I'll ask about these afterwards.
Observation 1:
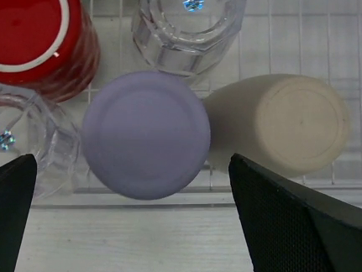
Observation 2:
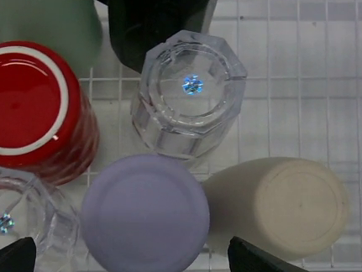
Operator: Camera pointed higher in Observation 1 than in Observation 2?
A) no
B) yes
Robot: A)
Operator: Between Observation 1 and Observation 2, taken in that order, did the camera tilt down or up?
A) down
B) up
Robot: B)
